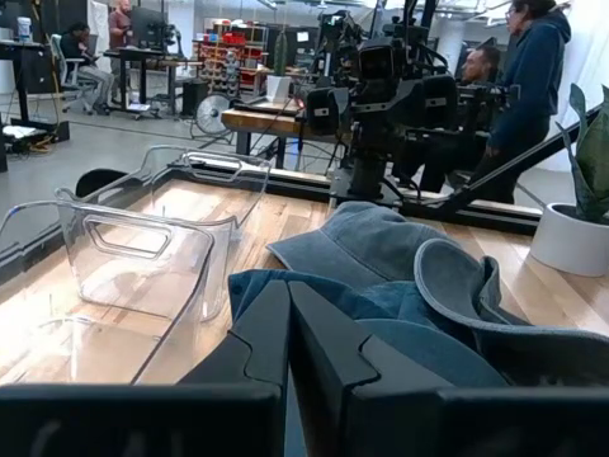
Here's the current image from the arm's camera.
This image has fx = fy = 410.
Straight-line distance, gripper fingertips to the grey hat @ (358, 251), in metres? 0.358
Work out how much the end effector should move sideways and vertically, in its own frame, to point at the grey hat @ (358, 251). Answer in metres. right: 0.102 / down: 0.120
